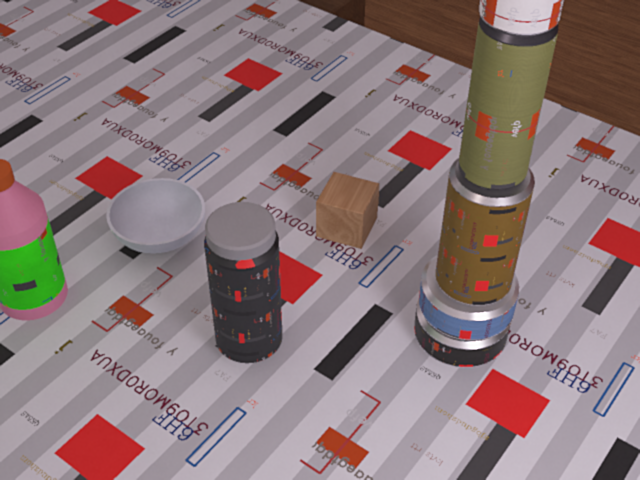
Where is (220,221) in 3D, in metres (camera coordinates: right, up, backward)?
(-0.080, 0.015, -0.723)

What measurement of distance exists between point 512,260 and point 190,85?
53.1cm

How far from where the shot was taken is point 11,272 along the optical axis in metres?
0.795

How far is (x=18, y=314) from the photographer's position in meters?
0.836

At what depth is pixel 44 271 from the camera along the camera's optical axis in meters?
0.813

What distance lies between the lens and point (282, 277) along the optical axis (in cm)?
88.1

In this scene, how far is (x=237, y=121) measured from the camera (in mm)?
1057

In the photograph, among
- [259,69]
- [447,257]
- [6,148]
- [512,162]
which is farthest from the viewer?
[259,69]

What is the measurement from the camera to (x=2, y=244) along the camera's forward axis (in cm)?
77.0

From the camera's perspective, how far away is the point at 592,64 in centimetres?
225.5

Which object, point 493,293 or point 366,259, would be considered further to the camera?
point 366,259

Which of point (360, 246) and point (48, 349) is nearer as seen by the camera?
point (48, 349)

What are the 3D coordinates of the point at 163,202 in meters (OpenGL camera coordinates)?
(-0.163, 0.039, -0.941)

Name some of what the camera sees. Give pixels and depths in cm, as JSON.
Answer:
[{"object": "can", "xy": [481, 238], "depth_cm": 70.3}, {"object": "cube", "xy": [347, 209], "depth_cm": 87.9}]

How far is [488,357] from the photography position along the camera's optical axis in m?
0.797

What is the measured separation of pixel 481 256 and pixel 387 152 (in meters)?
0.325

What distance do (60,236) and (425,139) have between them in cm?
41.7

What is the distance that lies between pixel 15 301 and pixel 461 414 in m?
0.412
